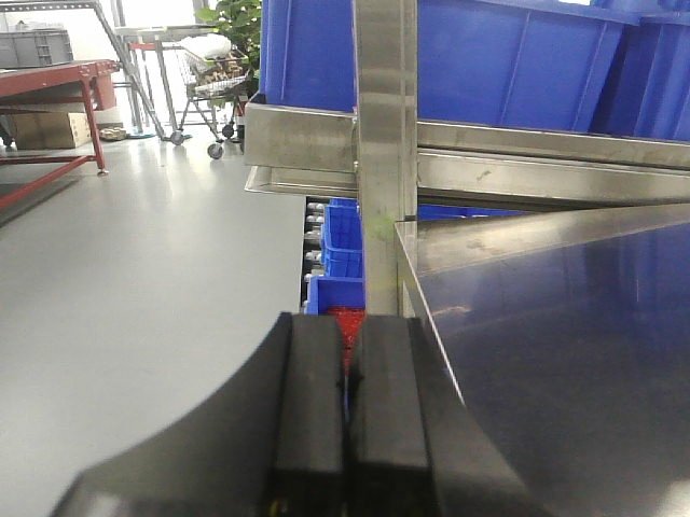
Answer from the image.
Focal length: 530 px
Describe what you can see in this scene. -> A shiny metal rack holds large blue bins on its upper level, with smaller blue containers visible lower down. Smooth grey floor stretches along the left, leading to a red-framed table, a wheeled cart and some green leaves in the background. Dark gripper fingers reach in from the bottom of the view.
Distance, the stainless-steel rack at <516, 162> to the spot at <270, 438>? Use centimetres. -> 58 centimeters
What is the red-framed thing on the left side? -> It is a table or workbench with a red frame.
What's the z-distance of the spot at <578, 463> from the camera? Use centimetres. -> 26 centimeters
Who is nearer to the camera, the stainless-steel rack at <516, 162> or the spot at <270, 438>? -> the spot at <270, 438>
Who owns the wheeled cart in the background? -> I can't tell from the photo.
